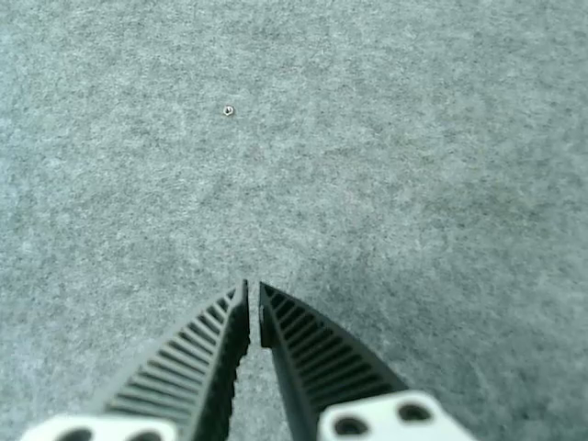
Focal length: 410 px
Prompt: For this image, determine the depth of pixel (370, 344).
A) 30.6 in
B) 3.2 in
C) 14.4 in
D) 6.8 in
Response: D) 6.8 in

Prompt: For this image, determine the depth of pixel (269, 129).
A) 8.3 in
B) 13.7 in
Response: A) 8.3 in

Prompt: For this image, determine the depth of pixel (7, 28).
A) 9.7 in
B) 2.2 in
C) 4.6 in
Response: A) 9.7 in

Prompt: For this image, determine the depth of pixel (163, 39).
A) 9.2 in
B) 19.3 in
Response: A) 9.2 in

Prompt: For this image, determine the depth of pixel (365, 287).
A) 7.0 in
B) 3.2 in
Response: A) 7.0 in

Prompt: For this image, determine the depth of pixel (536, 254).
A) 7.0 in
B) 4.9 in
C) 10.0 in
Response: A) 7.0 in

